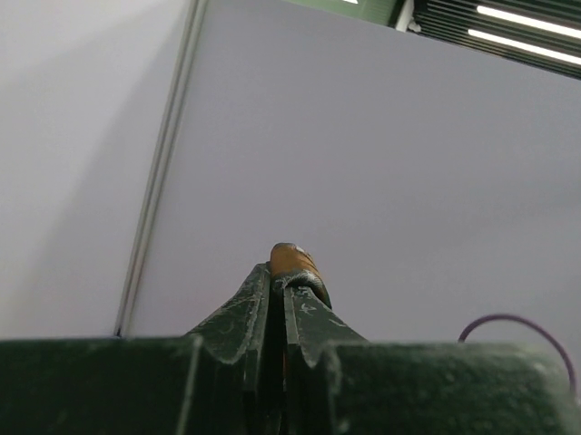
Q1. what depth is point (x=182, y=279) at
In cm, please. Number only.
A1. 97.3

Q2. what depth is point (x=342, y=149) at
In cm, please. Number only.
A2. 79.8

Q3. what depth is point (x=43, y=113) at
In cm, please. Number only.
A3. 61.6

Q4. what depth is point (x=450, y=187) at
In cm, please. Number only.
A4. 74.6

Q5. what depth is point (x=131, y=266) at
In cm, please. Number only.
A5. 99.3

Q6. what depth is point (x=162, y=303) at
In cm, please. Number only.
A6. 100.3

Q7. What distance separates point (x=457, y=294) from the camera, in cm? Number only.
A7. 77.3

